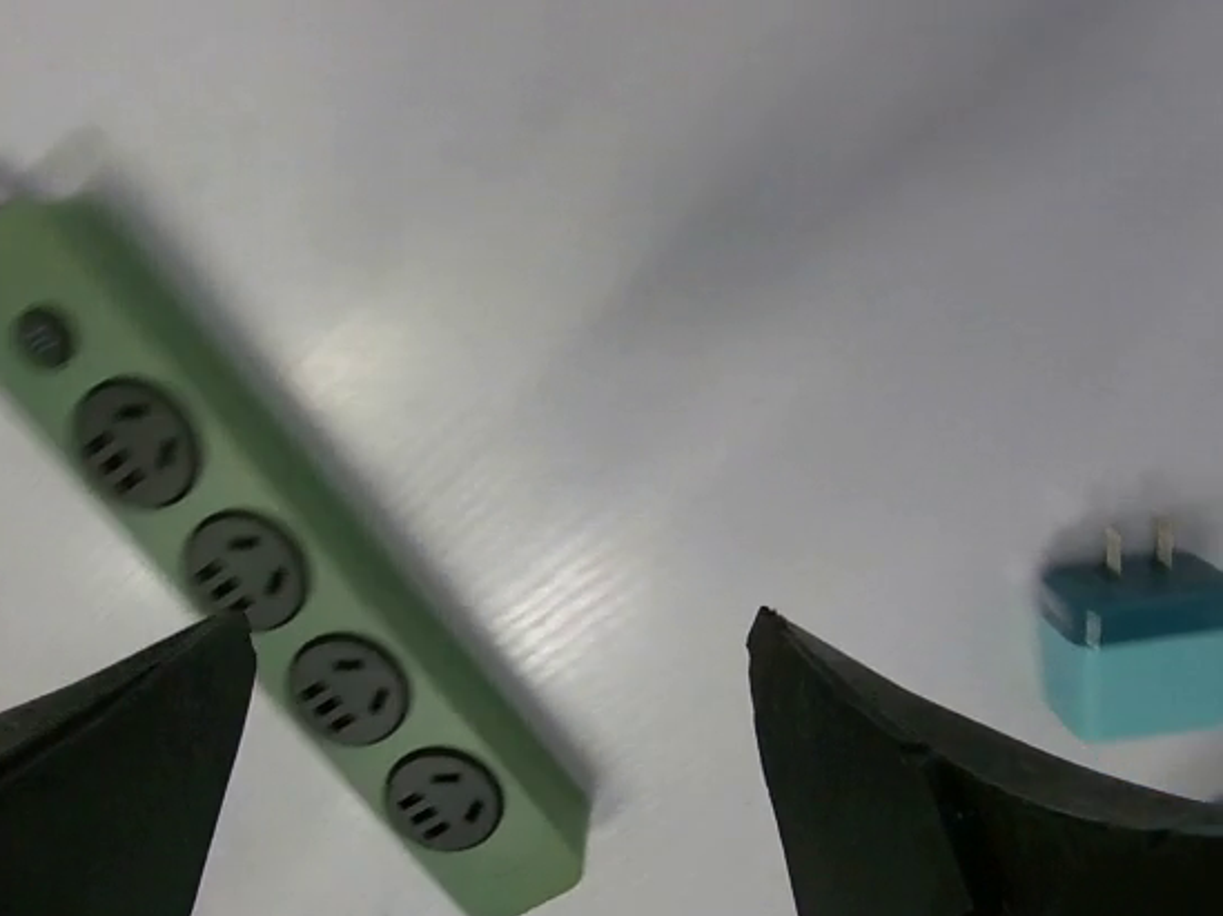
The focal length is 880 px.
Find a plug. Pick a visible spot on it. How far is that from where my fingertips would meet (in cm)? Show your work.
Where the fingertips would meet: pixel (496, 639), depth ~ 14.9 cm
Plug: pixel (1130, 622), depth ~ 23.0 cm
Forward = object depth - fingertip depth = 23.0 - 14.9 = 8.1 cm
Right of the fingertips ~ 16.6 cm
Down from the fingertips ~ 0.6 cm
Total distance = sqrt(forward**2 + right**2 + down**2) = sqrt(8.1**2 + 16.6**2 + 0.6**2) = 18.5 cm
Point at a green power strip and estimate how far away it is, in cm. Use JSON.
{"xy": [47, 295], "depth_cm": 22.5}
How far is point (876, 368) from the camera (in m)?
0.239
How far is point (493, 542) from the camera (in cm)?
26.6
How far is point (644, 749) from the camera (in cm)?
28.5
